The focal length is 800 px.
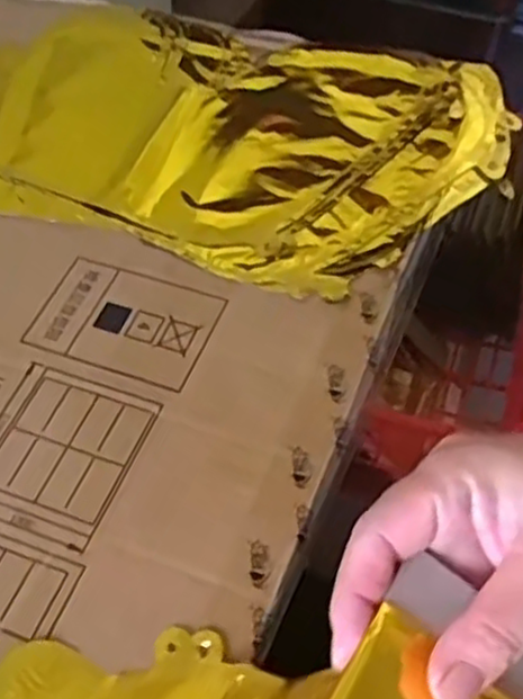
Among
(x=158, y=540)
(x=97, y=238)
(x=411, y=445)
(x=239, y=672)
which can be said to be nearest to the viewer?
(x=239, y=672)

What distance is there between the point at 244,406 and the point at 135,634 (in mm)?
122

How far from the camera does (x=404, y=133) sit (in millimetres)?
509

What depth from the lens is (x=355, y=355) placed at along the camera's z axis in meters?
0.41

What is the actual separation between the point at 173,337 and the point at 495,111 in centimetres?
26.3

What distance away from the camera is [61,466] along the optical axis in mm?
363

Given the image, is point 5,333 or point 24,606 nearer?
point 24,606

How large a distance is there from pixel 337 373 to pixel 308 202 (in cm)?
12.6

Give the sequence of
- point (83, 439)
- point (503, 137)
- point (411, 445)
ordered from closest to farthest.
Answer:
point (83, 439) → point (503, 137) → point (411, 445)

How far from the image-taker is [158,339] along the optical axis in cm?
41.2

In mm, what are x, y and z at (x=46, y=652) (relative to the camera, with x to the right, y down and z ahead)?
(-86, 121, 307)

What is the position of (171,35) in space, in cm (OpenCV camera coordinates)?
(-6.4, -21.7, 59.0)

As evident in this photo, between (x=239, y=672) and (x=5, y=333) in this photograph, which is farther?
(x=5, y=333)

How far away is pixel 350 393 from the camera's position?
393 mm

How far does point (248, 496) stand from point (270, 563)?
33 mm

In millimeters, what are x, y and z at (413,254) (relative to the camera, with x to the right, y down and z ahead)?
(83, -51, 455)

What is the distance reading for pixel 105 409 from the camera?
1.260ft

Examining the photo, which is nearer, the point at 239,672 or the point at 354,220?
the point at 239,672

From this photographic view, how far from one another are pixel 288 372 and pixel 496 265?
20.04 inches

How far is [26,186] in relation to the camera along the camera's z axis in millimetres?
483

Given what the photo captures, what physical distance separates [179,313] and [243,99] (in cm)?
18.4

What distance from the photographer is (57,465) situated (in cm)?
36.4

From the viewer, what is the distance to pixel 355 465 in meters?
0.76
